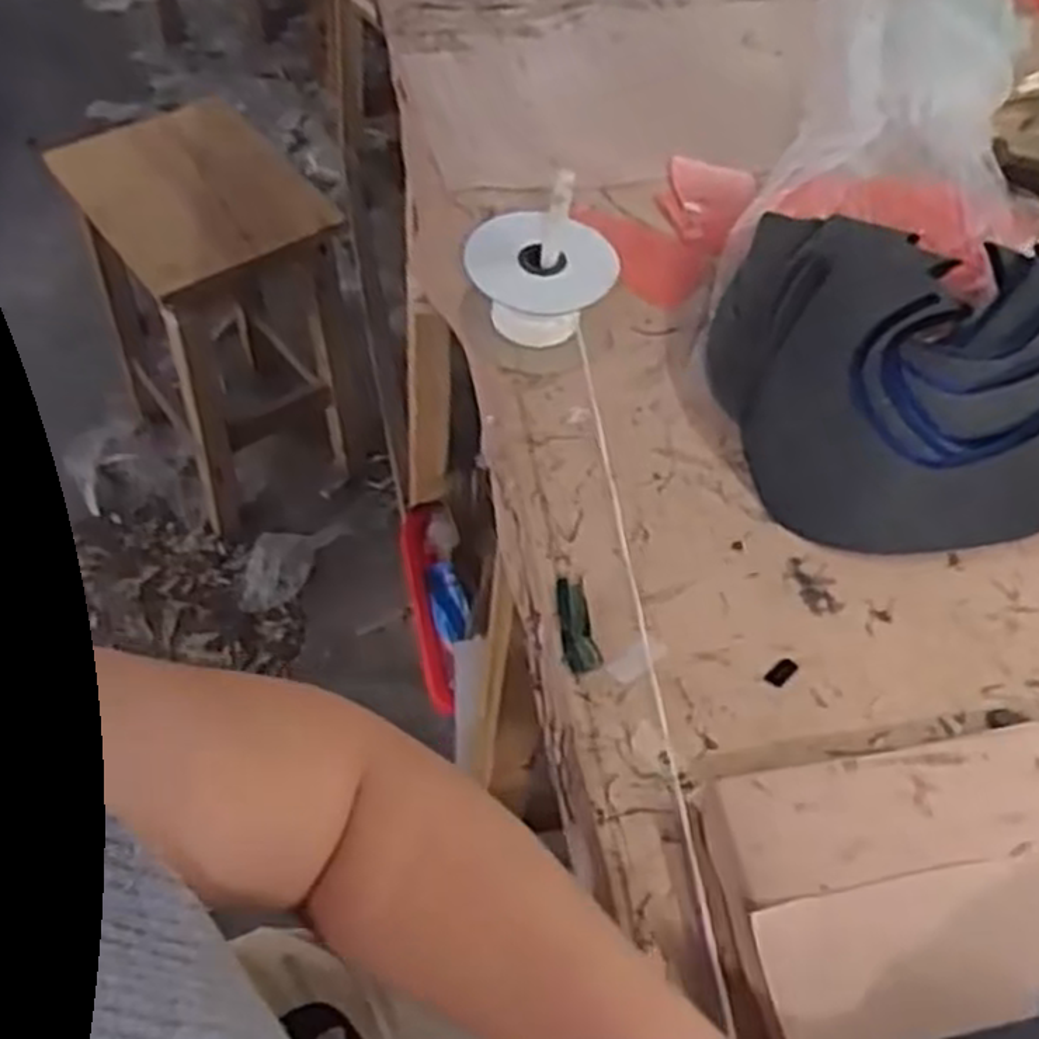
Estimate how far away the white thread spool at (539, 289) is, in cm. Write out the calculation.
Edge pixels: (464, 270), (620, 270)
True span ≈ 9.8 cm
Span in pixels = 620 - 464 = 156 px
Focal length ≈ 1060 px
Distance = focal length · true span / span in pixels = 1060 · 9.8 / 156 = 66.6 cm
